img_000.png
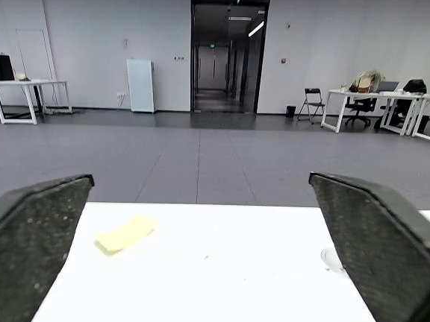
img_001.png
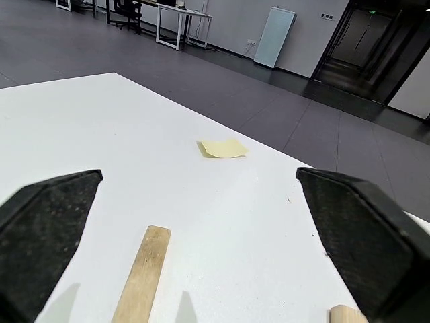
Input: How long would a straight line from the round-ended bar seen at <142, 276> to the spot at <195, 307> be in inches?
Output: 2.0
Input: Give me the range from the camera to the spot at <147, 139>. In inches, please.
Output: 13.7
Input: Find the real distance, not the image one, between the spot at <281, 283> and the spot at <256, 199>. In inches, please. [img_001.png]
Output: 4.5
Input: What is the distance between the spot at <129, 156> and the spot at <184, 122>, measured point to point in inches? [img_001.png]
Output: 6.7
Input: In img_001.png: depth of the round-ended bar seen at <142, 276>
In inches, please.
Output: 6.7
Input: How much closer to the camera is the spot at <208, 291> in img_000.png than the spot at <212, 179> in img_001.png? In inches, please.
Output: 1.7
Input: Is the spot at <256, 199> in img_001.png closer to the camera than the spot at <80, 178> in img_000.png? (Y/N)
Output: N
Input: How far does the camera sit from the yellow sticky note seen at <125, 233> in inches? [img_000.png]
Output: 13.6
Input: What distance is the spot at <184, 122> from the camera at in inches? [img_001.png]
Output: 17.1
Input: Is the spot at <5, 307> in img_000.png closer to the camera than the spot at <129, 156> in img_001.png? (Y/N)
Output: Y
